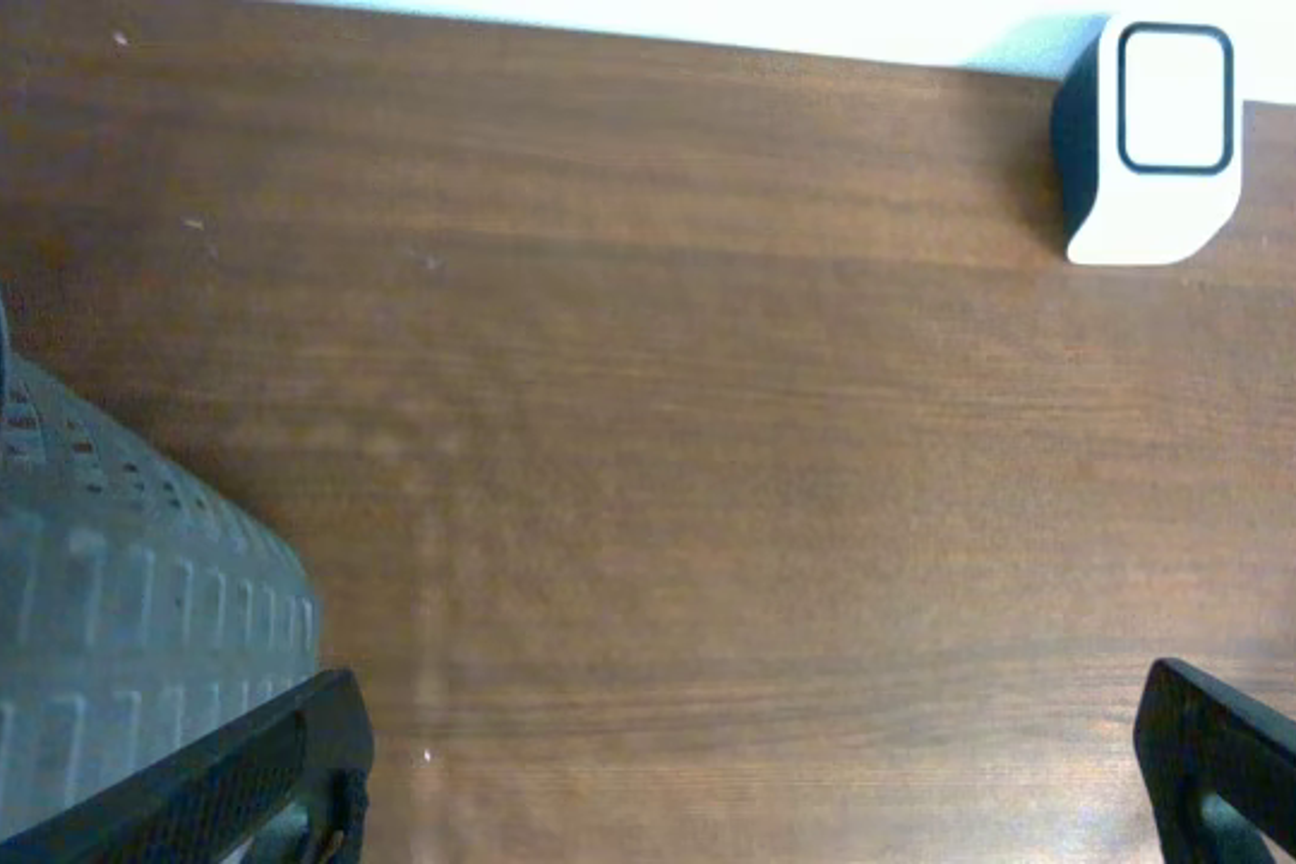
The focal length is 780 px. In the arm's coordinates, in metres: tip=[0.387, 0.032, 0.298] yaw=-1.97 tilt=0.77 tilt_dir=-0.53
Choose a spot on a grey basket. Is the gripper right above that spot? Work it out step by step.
Grey basket: at (150, 596)
Where the gripper would land: (674, 686)
Error right in the picture ≈ -0.144 m
Error up in the picture ≈ 0.022 m
Picture right, in the arm's axes = (cos(yaw), sin(yaw)) = (cos(-1.97), sin(-1.97)) = (-0.389, -0.921)
Picture up, in the arm's axes = (-sin(yaw), cos(yaw)) = (0.921, -0.389)
Move = error right · picture right + error up · picture up = -0.144 · (-0.389, -0.921) + 0.022 · (0.921, -0.389) = (0.076, 0.124) m
Target = tip + move = (0.387, 0.032) + (0.076, 0.124) = (0.463, 0.156) m
Distance to move = √(0.076² + 0.124²) = 0.145 m
Lined up (within 0.02 m)? 0.145 ≥ 0.02, so no
